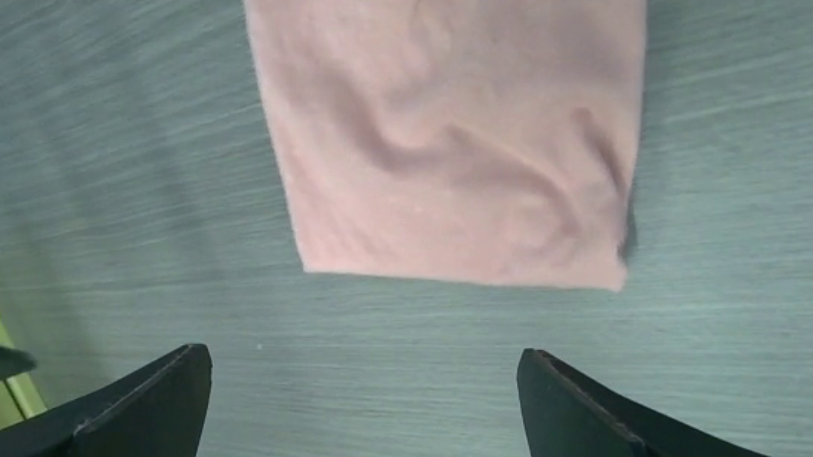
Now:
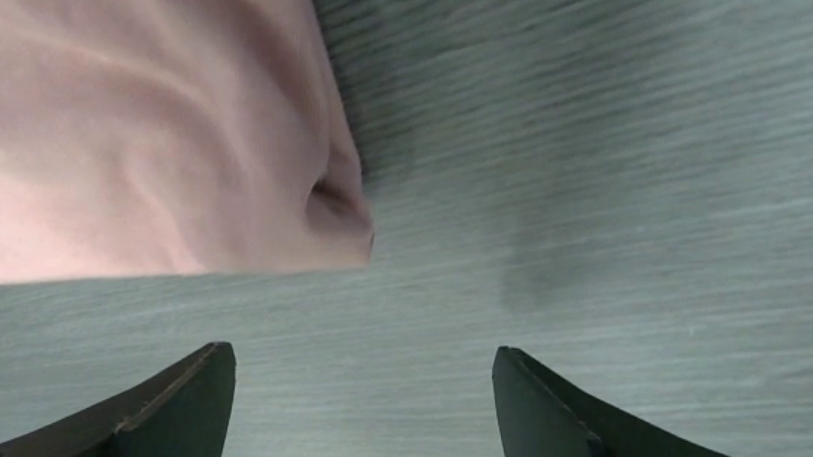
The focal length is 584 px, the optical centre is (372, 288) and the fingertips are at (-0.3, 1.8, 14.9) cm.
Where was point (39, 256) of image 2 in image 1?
[407, 258]
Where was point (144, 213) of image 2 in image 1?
[499, 241]
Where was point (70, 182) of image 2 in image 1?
[470, 216]
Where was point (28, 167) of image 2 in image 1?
[454, 205]
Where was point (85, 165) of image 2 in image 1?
[485, 209]
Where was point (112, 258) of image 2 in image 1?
[457, 266]
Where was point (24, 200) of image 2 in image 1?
[430, 222]
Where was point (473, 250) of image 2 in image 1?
[670, 303]
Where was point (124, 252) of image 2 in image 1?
[467, 263]
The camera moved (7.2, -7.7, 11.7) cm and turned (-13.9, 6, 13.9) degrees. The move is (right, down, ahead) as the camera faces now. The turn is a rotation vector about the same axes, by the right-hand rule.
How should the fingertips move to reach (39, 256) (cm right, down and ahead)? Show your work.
Match in image 1: (407, 258)
Lens distortion: small
Corrected for the turn = (407, 258) rotated by (13.9, -6, -13.9) degrees = (320, 112)
Shift in x = 320 - 39 = 281 px
Pixels from centre = 320 - 372 = -52 px
Depth = (focal length * move right - pixels from centre * move ahead) / shift = (584 * 7.2 - (-52) * 11.7) / 281 = (4204.8 - (-608.4)) / 281 = 4813.2 / 281 = 17.1 cm
Right of the camera ≈ -9.9 cm
Down from the camera ≈ -0.9 cm
From the fingertips = (right, down, depth) - fingertips = (-9.9, -0.9, 17.1) - (-0.3, 1.8, 14.9) = (-9.6, -2.7, 2.2) cm
Is that point where the fingertips would close? no
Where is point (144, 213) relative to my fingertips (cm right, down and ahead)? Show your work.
Match in image 1: (499, 241)
Lens distortion: small
Corrected for the turn = (499, 241) rotated by (13.9, -6, -13.9) degrees = (409, 72)
Shift in x = 409 - 144 = 265 px
Pixels from centre = 409 - 372 = 37 px
Depth = (focal length * move right - pixels from centre * move ahead) / shift = (584 * 7.2 - 37 * 11.7) / 265 = (4204.8 - 432.9) / 265 = 3771.9 / 265 = 14.2 cm
Right of the camera = (x - centre x) * depth / focal length = (144 - 372) * 14.2 / 584 = -5.5 cm
Down from the camera = (y - centre y) * depth / focal length = (213 - 288) * 14.2 / 584 = -1.8 cm
From the fingertips = (right, down, depth) - fingertips = (-5.5, -1.8, 14.2) - (-0.3, 1.8, 14.9) = (-5.2, -3.6, -0.7) cm
Is that point where the fingertips would close? no
